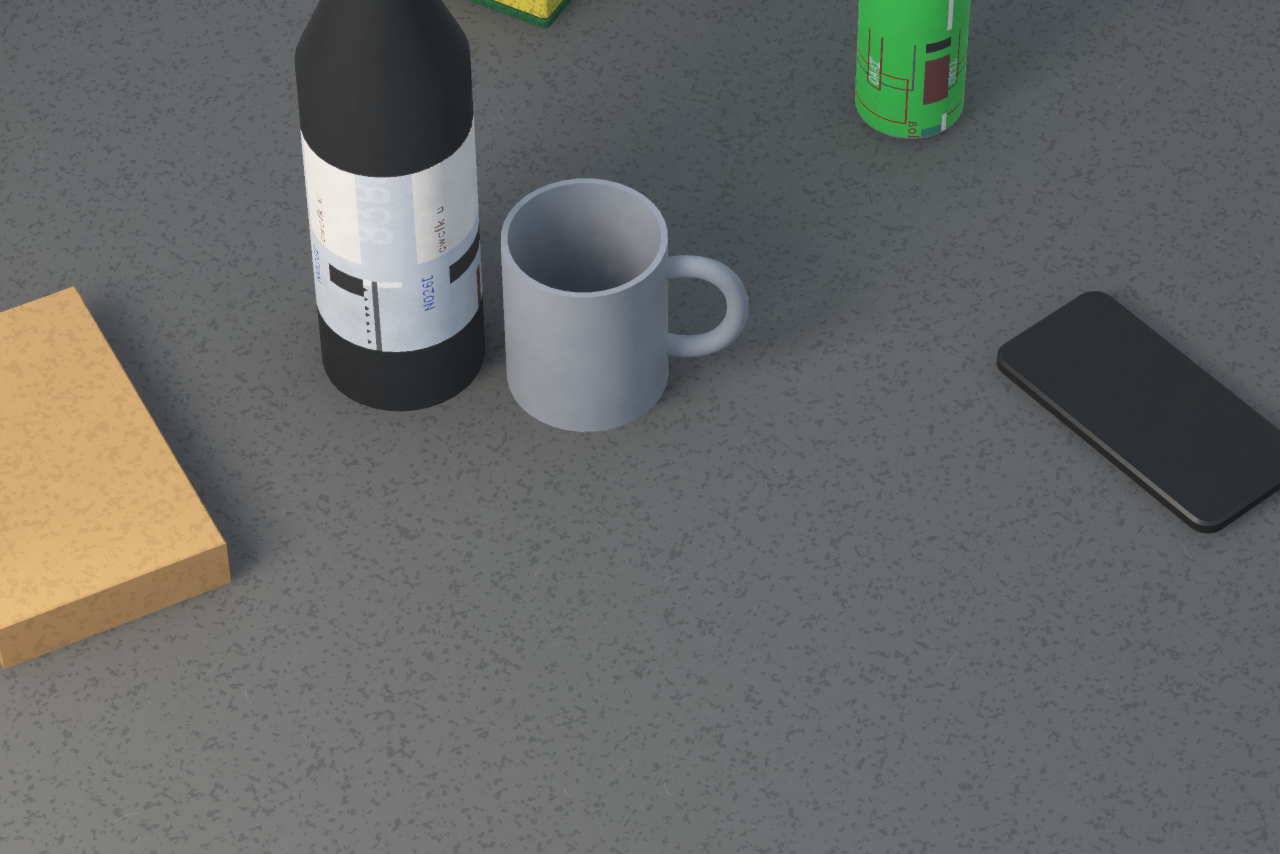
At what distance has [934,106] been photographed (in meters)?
2.041

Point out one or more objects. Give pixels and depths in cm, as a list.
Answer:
- mug [598,334]: 188.6 cm

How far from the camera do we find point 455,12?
83.59 inches

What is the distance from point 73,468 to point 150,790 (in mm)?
166

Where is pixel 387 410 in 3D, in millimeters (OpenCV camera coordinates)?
(-116, -8, 1943)

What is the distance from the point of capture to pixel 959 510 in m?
1.900

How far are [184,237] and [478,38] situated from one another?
19.4cm

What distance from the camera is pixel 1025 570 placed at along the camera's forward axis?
73.85 inches

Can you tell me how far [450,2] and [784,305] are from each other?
26.7cm

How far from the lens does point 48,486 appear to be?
187.6cm

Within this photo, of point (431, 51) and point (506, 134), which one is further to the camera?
point (506, 134)

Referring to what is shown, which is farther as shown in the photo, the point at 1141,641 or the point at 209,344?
the point at 209,344

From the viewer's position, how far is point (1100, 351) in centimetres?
195.3

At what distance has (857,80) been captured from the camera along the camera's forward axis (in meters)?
2.054

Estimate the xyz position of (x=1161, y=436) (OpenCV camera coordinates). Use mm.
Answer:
(236, 4, 1918)

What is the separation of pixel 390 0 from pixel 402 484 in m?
0.242

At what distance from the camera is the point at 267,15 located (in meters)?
2.123

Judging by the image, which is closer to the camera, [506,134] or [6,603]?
[6,603]
